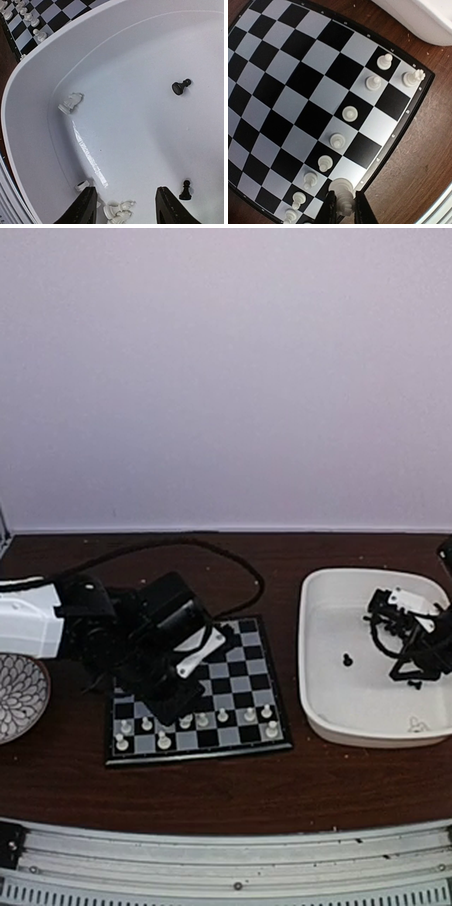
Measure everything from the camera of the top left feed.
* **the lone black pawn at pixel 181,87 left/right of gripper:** Right.
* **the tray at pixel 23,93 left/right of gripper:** Left.
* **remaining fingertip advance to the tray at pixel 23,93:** 8.1 cm.
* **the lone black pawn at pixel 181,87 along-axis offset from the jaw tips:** 10.7 cm.
